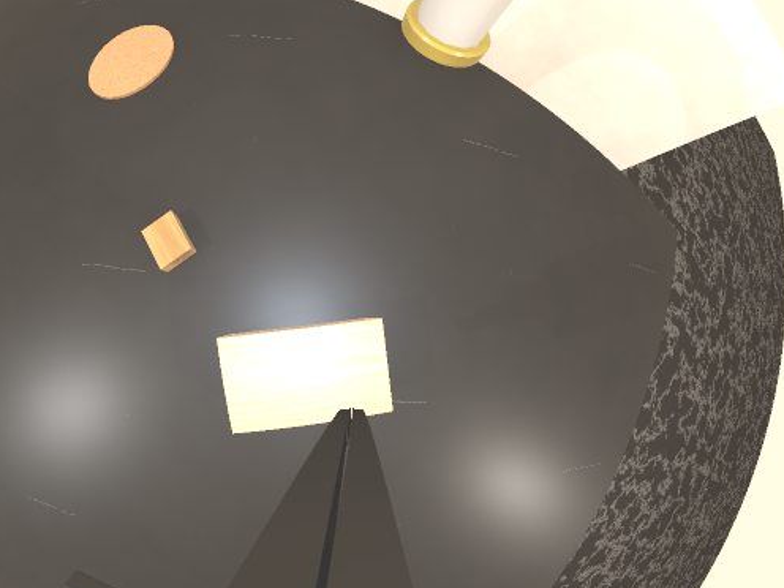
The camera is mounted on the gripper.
**Up or down from the gripper's aim in the wrist cam: how far to the block seen at [168, 241]? I need it in centimetres.**
up by 8.3

**I need the offset from my fingertips to the block seen at [304, 373] along my own left/right, up/down and forward/back axes. I need it in centimetres.**
left by 3.1, up by 0.2, forward by 5.0

**What's the horizontal offset of the coaster seen at [130, 62] from the tool tip in this view? I need it in centimetres.**
left by 21.0

**How far is the coaster seen at [130, 62] beyond where the jaws currently end, along the gripper axis? I need it in centimetres. Leave out the unit.**
9.7

**how far r the fingers from the spot at [421, 288]
I need it in centimetres. Leave out the unit.**
13.8

